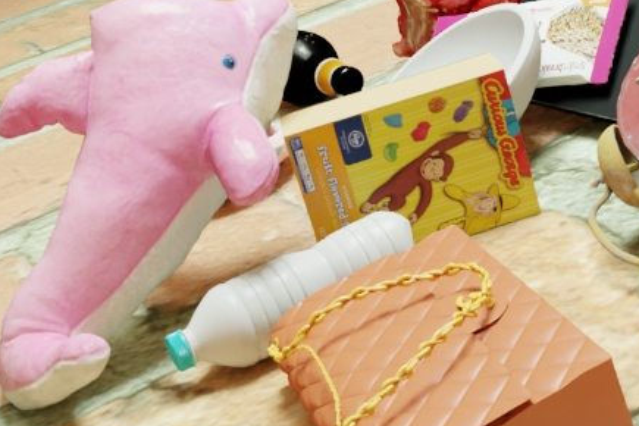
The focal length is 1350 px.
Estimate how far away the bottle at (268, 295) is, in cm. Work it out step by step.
Opposite edges: (170, 358), (413, 236)
Actual size ≈ 14.0 cm
Size in pixels = √((413 - 170)² + (358 - 236)²) = 272 px
Distance = focal length · actual size / size in pixels = 1350 · 14.0 / 272 = 69.5 cm
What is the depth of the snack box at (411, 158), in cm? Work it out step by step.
Opposite edges: (300, 191), (520, 125)
Actual size ≈ 13.0 cm
Size in pixels = √((520 - 300)² + (191 - 125)²) = 230 px
Distance = focal length · actual size / size in pixels = 1350 · 13.0 / 230 = 76.3 cm
